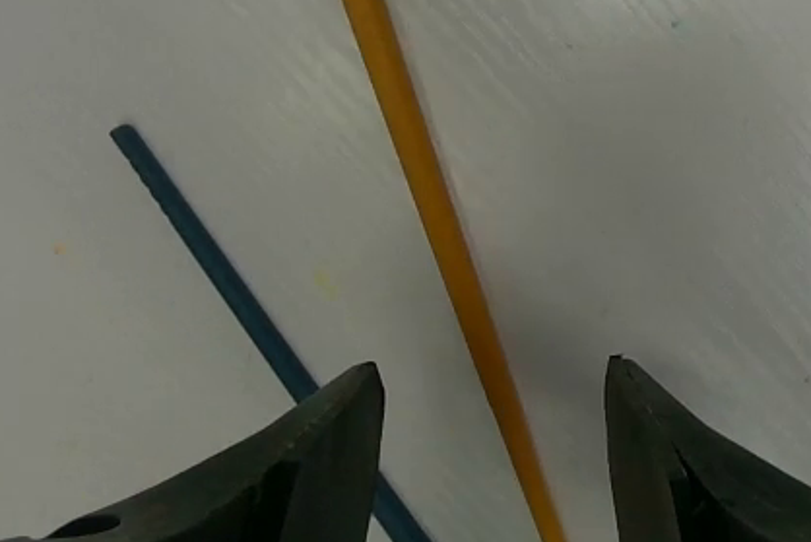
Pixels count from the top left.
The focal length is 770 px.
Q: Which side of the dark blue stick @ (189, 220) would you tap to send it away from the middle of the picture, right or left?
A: right
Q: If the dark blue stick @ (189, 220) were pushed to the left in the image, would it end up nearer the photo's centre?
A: no
